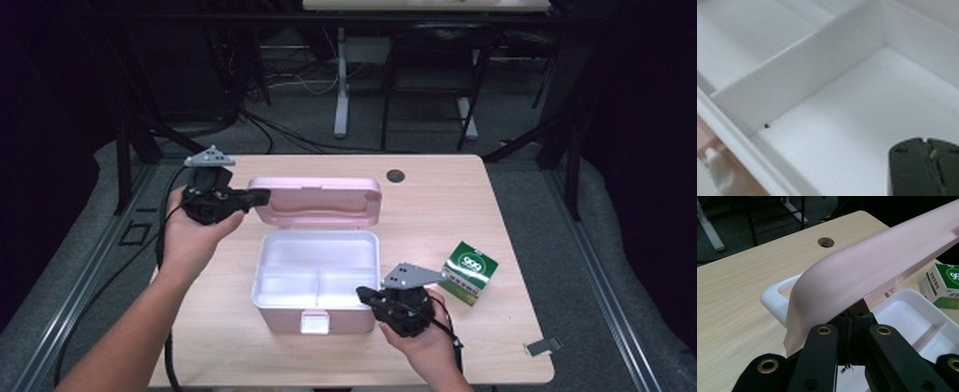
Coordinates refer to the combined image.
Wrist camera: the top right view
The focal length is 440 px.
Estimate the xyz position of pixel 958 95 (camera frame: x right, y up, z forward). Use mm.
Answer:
(47, 1, 155)

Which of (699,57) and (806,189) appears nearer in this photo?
(806,189)

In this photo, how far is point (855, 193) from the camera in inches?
4.99

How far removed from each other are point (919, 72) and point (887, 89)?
0.047ft

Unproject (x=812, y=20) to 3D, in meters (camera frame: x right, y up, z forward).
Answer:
(-0.006, 0.035, 0.208)

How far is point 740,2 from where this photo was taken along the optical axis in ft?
0.762

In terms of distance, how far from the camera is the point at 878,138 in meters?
0.145

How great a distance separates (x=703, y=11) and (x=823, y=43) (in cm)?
9.4

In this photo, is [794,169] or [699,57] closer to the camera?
[794,169]

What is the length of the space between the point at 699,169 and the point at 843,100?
55 mm

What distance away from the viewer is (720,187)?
5.47 inches

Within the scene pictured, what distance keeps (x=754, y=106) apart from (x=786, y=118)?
0.013 metres

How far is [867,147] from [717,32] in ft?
0.351

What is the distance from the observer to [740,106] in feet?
0.506

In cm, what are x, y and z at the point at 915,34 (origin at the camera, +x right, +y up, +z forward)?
(3.4, 2.4, 16.6)

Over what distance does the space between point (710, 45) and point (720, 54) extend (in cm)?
1.1

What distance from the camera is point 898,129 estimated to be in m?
0.148

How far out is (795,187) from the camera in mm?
140

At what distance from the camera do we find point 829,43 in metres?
0.166

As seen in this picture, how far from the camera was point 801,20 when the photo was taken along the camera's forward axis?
8.26 inches

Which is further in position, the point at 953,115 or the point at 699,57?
the point at 699,57
